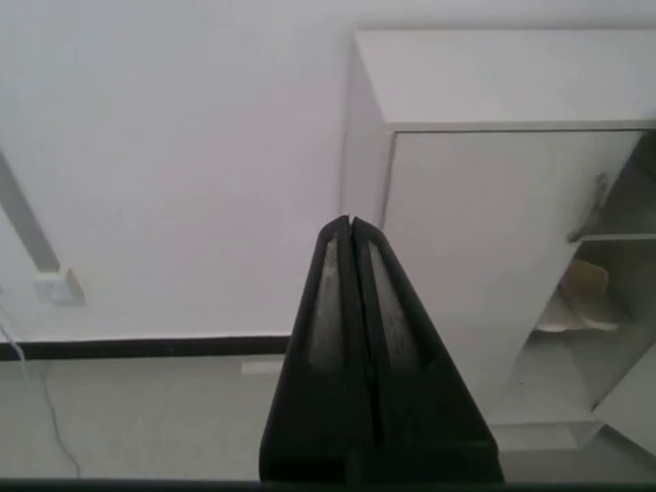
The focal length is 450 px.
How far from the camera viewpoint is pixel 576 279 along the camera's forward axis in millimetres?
885

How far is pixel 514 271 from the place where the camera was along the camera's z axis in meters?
0.58

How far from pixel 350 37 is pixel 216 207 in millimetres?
386

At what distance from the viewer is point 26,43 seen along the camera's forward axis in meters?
0.62

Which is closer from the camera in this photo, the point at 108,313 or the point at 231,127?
the point at 231,127

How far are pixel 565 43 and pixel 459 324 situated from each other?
0.40m

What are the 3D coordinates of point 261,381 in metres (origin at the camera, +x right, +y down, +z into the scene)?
(-0.168, 0.344, 1.128)

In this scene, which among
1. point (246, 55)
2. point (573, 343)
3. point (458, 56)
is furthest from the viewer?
point (573, 343)

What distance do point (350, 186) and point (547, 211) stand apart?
28.6 cm

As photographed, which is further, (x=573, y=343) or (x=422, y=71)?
(x=573, y=343)

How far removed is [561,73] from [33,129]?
768mm

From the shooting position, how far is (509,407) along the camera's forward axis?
951 mm

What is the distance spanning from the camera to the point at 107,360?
1.15 m

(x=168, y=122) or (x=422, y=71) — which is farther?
(x=168, y=122)

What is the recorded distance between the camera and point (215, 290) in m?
1.01

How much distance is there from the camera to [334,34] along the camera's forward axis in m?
0.65

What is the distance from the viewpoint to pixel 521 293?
61.5cm

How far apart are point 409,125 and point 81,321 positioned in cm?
97.2

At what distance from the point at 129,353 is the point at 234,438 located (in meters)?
0.36

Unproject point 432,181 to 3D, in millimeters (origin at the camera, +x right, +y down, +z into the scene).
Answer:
(105, -65, 457)

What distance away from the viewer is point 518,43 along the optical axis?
0.59 m

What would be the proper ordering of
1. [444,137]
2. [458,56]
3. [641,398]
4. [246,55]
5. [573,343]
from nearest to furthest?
[444,137] < [458,56] < [246,55] < [641,398] < [573,343]

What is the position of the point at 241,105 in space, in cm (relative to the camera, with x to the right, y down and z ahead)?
(-13.9, -22.3, 71.4)
